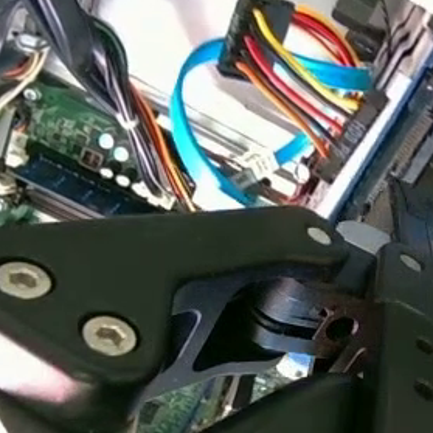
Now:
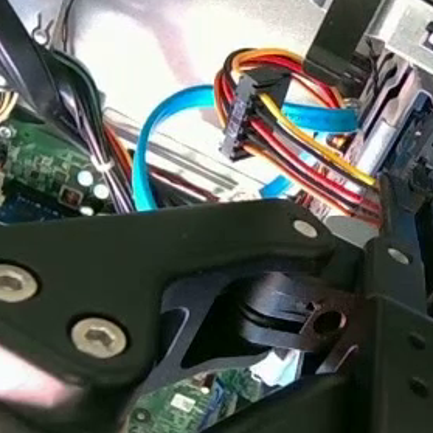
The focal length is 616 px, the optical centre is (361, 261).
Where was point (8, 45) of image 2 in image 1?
[53, 0]
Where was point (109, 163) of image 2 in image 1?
[134, 121]
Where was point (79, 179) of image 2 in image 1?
[100, 141]
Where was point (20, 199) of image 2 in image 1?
[43, 159]
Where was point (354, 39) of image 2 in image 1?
out of view
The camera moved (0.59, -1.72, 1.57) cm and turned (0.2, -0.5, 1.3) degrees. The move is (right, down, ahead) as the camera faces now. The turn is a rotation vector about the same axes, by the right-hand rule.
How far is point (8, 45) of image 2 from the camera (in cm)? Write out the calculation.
In image 1: (53, 0)
Lens distortion: too large to triangulate
Depth by eye: about 17.8 cm
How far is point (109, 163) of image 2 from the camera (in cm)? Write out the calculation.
In image 1: (134, 121)
Lens distortion: small
With the camera's turn undone = (134, 121) rotated by (-0.2, 0.5, -1.3) degrees = (137, 129)
Parallax in y = 129 - 163 = -34 px
Pixels from centre = 129 - 261 = -132 px
Depth = (focal length * move down - pixels from centre * move ahead) / parallax = (616 * (-1.72) - (-132) * 1.57) / (-34) = (-1059.52 - (-207.24)) / (-34) = -852.28 / (-34) = 25.1 cm
